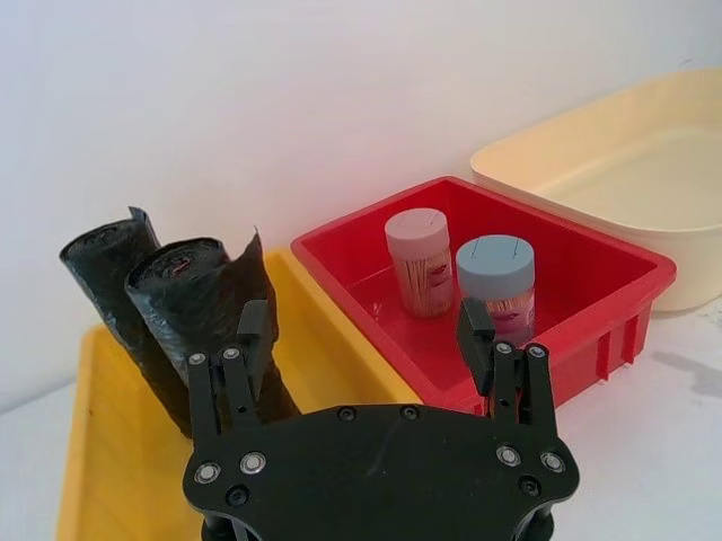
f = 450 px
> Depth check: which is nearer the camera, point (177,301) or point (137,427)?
point (177,301)
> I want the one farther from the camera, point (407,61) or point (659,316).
point (407,61)
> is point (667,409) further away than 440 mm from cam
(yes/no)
No
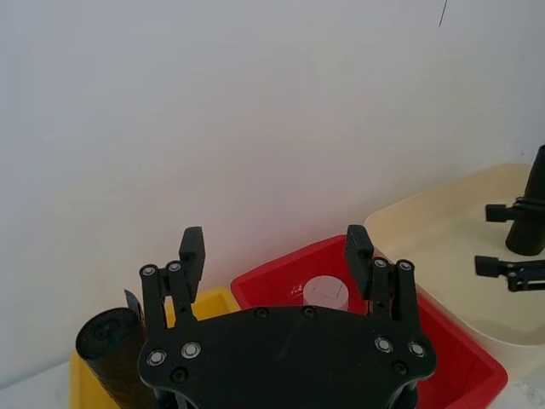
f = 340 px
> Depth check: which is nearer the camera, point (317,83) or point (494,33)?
point (317,83)
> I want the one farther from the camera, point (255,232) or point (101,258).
point (255,232)
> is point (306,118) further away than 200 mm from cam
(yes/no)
Yes
